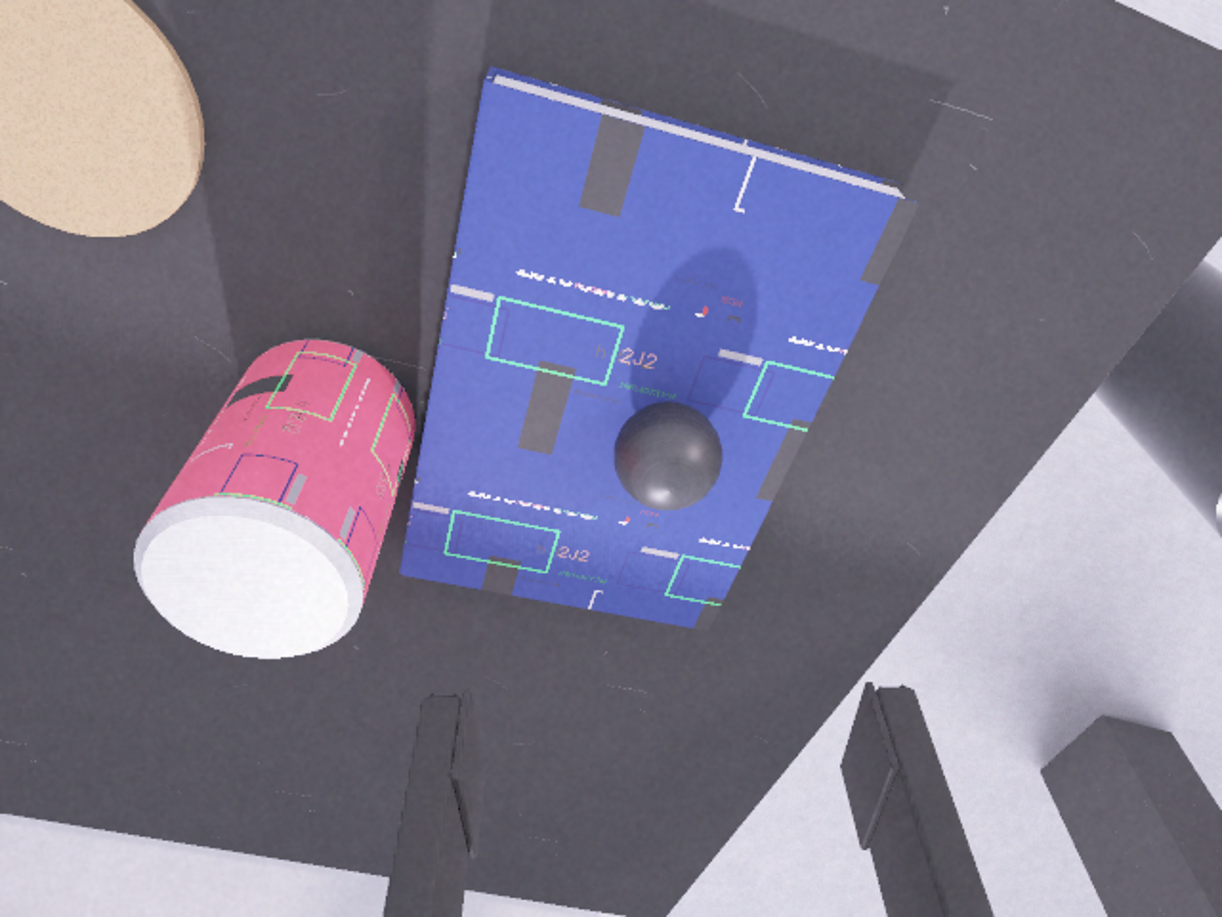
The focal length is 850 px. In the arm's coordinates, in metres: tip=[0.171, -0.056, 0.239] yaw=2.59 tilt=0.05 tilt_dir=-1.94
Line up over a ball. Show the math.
Ball: at (667, 455)
Going straight down, the gripper lands at: (629, 242)
Gap right in the picture ≈ 0.014 m
Gap up in the picture ≈ -0.067 m
Picture right, in the arm's axes = (cos(yaw), sin(yaw)) = (cos(2.59), sin(2.59)) = (-0.852, 0.524)
Picture up, in the arm's axes = (-sin(yaw), cos(yaw)) = (-0.524, -0.852)
Move = gap right × picture right + gap up × picture up = 0.014 × (-0.852, 0.524) + (-0.067) × (-0.524, -0.852) = (0.023, 0.064) m
Target = tip + move = (0.171, -0.056) + (0.023, 0.064) = (0.194, 0.008) m
Distance to move = √(0.023² + 0.064²) = 0.068 m
Already lined up (within 0.02 m)? 0.068 ≥ 0.02, so no
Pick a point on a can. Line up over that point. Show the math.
Can: at (281, 505)
Going straight down, the gripper lands at: (629, 242)
Gap right in the picture ≈ -0.110 m
Gap up in the picture ≈ -0.051 m
Picture right, in the arm's axes = (cos(yaw), sin(yaw)) = (cos(2.59), sin(2.59)) = (-0.852, 0.524)
Picture up, in the arm's axes = (-sin(yaw), cos(yaw)) = (-0.524, -0.852)
Move = gap right × picture right + gap up × picture up = -0.110 × (-0.852, 0.524) + (-0.051) × (-0.524, -0.852) = (0.120, -0.014) m
Target = tip + move = (0.171, -0.056) + (0.120, -0.014) = (0.291, -0.070) m
Distance to move = √(0.120² + (-0.014)²) = 0.121 m
Already lined up (within 0.02 m)? 0.121 ≥ 0.02, so no
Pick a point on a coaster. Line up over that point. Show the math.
Coaster: at (94, 117)
Going straight down, the gripper lands at: (629, 242)
Gap right in the picture ≈ -0.184 m
Gap up in the picture ≈ 0.039 m
Picture right, in the arm's axes = (cos(yaw), sin(yaw)) = (cos(2.59), sin(2.59)) = (-0.852, 0.524)
Picture up, in the arm's axes = (-sin(yaw), cos(yaw)) = (-0.524, -0.852)
Move = gap right × picture right + gap up × picture up = -0.184 × (-0.852, 0.524) + 0.039 × (-0.524, -0.852) = (0.136, -0.130) m
Target = tip + move = (0.171, -0.056) + (0.136, -0.130) = (0.307, -0.186) m
Distance to move = √(0.136² + (-0.130)²) = 0.188 m
Already lined up (within 0.02 m)? 0.188 ≥ 0.02, so no
